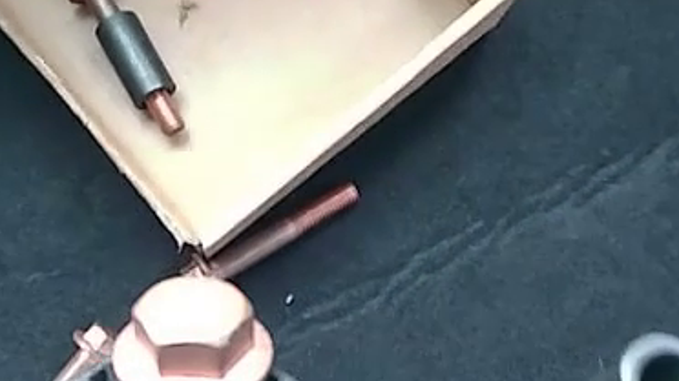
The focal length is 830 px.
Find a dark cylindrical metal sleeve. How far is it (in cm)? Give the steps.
Position in the image: (121, 31)
Opposite edges: (111, 16), (153, 92)
Size in the image = sqrt((153 - 111)^2 + (92 - 16)^2) = 87 px
Actual size: about 3.3 cm
Depth = focal length * actual size / size in the image = 830 * 3.3 / 87 = 31.5 cm
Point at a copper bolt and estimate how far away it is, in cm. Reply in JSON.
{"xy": [194, 350], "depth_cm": 11.5}
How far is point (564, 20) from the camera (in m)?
0.339
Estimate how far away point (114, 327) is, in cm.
30.7
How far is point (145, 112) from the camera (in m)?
0.313
